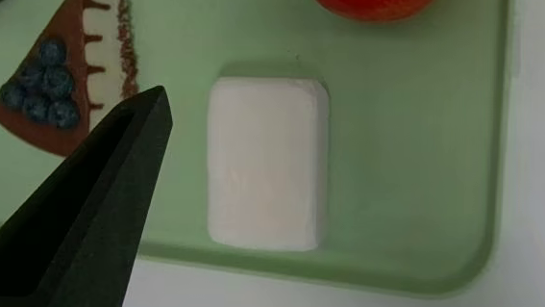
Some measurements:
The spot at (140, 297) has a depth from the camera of 38.4 centimetres.
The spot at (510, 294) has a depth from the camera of 29.8 centimetres.
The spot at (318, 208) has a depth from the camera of 31.2 centimetres.
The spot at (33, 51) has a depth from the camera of 34.1 centimetres.
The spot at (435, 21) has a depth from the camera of 29.9 centimetres.
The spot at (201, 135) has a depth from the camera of 35.6 centimetres.
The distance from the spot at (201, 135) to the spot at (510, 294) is 18.5 centimetres.
